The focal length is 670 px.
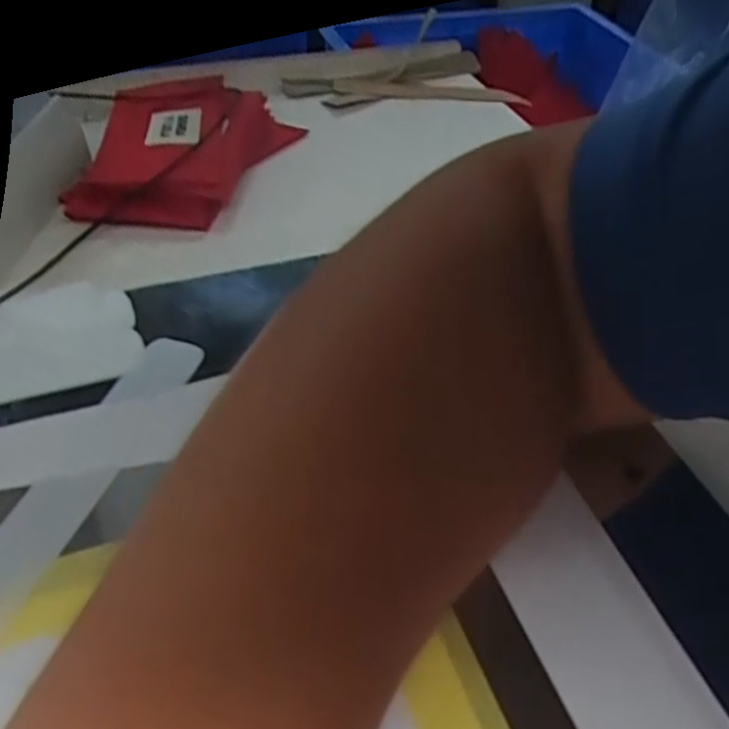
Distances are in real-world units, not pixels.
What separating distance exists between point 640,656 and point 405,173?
1.722 feet

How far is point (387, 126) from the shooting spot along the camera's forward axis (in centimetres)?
57.2

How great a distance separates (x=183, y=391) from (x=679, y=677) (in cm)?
20.5

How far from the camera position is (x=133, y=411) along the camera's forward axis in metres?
0.270

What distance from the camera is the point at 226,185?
0.421 meters

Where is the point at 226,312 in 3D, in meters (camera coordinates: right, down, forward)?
(-0.064, -0.024, 0.312)

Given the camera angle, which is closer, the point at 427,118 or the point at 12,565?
the point at 12,565

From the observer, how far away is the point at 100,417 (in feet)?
0.882

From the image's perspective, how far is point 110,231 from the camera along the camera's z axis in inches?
15.67

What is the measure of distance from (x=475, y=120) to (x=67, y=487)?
1.475 feet

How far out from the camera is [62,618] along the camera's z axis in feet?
0.694

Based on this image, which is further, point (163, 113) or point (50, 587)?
point (163, 113)

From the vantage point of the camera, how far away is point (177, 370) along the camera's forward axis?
0.286 m

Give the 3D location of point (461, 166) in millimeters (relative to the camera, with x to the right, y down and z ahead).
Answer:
(36, -74, 251)

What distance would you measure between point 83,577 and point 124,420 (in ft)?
0.222

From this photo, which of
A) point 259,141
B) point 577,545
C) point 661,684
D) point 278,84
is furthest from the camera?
point 278,84

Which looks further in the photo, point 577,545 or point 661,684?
point 577,545

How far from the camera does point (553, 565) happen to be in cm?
22.7

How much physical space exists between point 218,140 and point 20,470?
0.270 metres

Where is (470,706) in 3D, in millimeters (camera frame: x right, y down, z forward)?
(31, 101, 198)

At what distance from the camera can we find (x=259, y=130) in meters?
0.479

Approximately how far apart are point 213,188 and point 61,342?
0.156 m

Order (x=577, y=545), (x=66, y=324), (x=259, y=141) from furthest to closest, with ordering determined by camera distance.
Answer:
(x=259, y=141)
(x=66, y=324)
(x=577, y=545)
